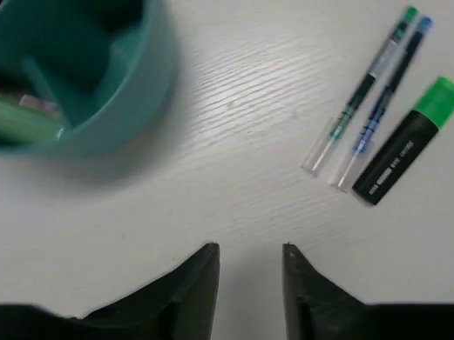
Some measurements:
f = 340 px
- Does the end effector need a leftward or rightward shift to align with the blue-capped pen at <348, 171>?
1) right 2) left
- 1) right
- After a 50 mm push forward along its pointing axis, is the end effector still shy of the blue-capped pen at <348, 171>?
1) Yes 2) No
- 1) Yes
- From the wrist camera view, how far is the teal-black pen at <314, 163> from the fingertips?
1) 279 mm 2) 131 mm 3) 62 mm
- 2) 131 mm
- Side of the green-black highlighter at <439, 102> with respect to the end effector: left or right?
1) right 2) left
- 1) right
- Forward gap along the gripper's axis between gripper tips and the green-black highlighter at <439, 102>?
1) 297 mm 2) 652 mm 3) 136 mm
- 3) 136 mm
